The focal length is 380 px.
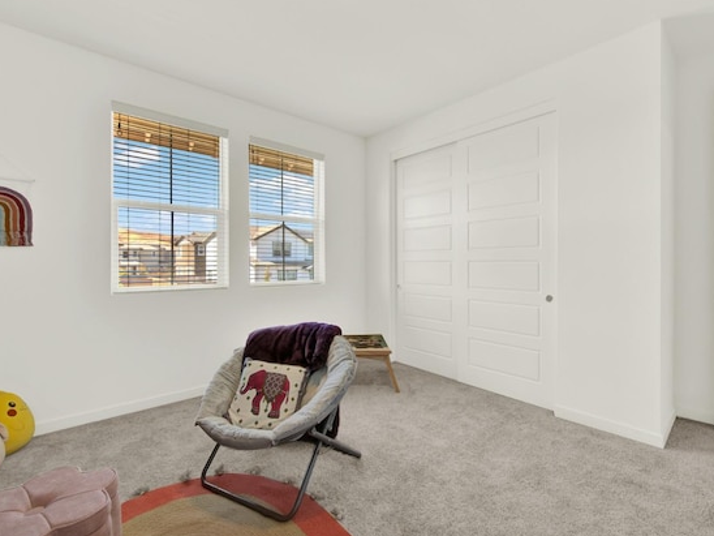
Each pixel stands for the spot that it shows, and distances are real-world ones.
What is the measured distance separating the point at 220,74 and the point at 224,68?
124 millimetres

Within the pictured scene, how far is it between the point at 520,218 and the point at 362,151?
224 centimetres

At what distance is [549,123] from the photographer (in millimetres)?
2954

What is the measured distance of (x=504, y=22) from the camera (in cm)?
242

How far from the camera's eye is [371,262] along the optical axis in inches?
181

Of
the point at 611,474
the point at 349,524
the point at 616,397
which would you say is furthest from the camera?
the point at 616,397

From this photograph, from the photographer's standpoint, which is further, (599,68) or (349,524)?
(599,68)

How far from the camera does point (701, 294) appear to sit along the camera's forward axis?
2691mm

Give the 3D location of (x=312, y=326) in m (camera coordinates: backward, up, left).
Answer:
(-2.54, -0.39, 0.30)

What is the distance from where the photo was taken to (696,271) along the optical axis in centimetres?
271

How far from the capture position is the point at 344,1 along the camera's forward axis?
2264 mm

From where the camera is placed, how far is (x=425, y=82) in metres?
3.24

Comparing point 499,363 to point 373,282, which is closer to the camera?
point 499,363

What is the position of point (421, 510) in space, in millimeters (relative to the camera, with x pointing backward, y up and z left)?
(-1780, -1152, -309)

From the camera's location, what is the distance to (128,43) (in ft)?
8.97

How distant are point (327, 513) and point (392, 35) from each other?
2880 mm

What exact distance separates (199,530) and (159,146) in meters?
2.80

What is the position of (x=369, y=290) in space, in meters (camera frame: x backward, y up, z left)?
(-4.67, -0.28, -0.16)

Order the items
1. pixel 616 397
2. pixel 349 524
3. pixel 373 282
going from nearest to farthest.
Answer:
pixel 349 524, pixel 616 397, pixel 373 282

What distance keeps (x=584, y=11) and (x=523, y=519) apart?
2.87 meters

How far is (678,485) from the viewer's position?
193 cm

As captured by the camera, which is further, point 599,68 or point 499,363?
point 499,363

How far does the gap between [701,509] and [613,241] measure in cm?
157
